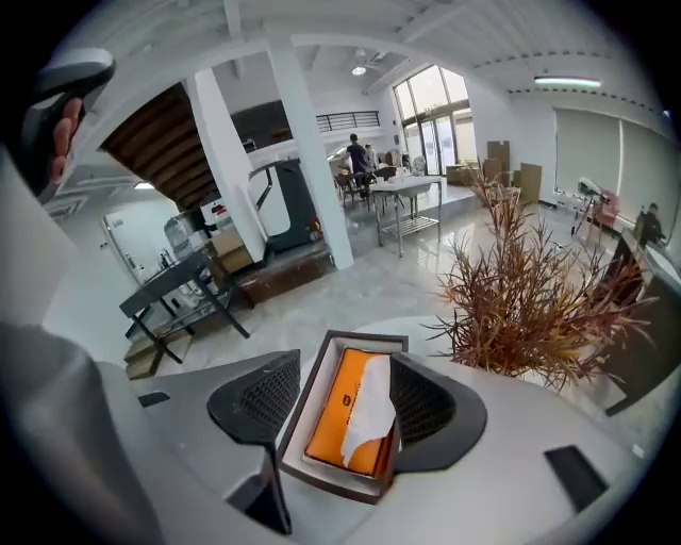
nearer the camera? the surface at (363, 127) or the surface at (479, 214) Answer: the surface at (479, 214)
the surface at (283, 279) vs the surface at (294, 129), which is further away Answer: the surface at (283, 279)
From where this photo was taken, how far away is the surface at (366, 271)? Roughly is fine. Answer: 1.7 metres
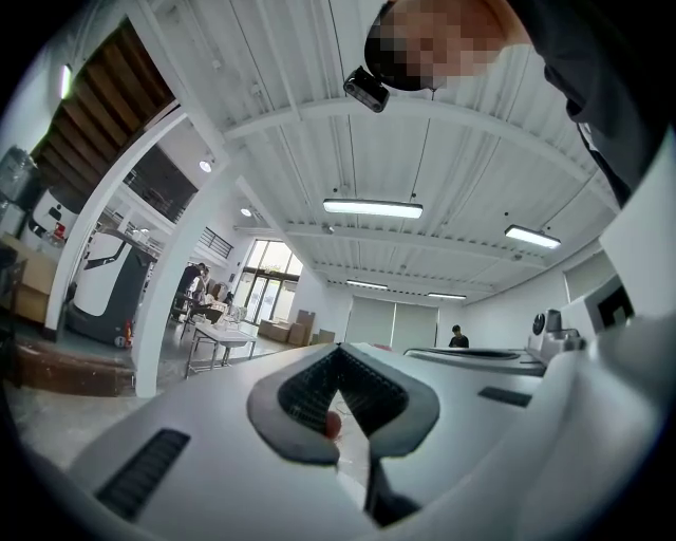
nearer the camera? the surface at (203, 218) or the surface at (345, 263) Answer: the surface at (203, 218)
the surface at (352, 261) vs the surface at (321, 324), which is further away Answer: the surface at (321, 324)
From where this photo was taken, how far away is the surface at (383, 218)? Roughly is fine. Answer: 2.3 metres
